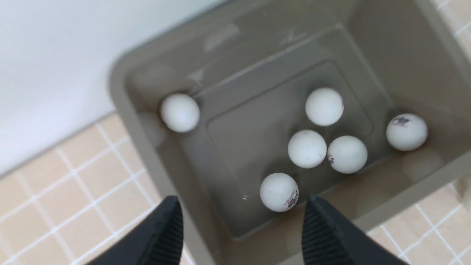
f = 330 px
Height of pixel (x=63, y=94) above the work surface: 9 cm.
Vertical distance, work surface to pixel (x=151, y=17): 13 cm.
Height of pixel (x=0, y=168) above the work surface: 2 cm.
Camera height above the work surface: 37 cm.
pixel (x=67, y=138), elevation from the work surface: 0 cm.
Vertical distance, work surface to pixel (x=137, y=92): 8 cm.
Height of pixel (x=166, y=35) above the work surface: 10 cm.
